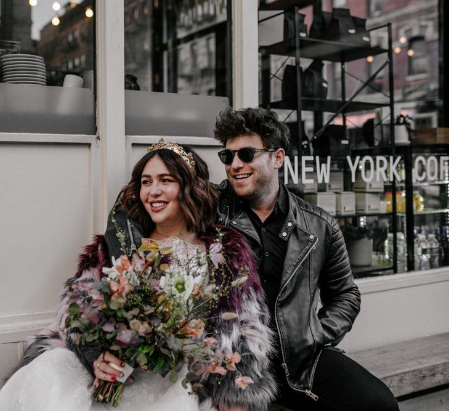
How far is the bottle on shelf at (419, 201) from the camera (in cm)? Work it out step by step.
Edges: (418, 192), (419, 212)
Real size ≈ 17.7 cm
Size in the image = √((419 − 418)² + (212 − 192)²) = 20 px
Focal length ≈ 550 px
Distance = focal length × real size ÷ size in the image = 550 × 17.7 ÷ 20 = 486.8 cm
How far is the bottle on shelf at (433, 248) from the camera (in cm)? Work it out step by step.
Edges: (432, 233), (435, 268)
Real size ≈ 30.6 cm
Size in the image = √((435 − 432)² + (268 − 233)²) = 35 px
Distance = focal length × real size ÷ size in the image = 550 × 30.6 ÷ 35 = 480.9 cm
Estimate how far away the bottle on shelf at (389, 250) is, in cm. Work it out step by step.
Edges: (389, 232), (389, 262)
Real size ≈ 24.2 cm
Size in the image = 262 − 232 = 30 px
Distance = focal length × real size ÷ size in the image = 550 × 24.2 ÷ 30 = 443.7 cm
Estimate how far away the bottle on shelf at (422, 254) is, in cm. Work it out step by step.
Edges: (421, 233), (422, 270)
Real size ≈ 31.4 cm
Size in the image = √((422 − 421)² + (270 − 233)²) = 37 px
Distance = focal length × real size ÷ size in the image = 550 × 31.4 ÷ 37 = 466.8 cm
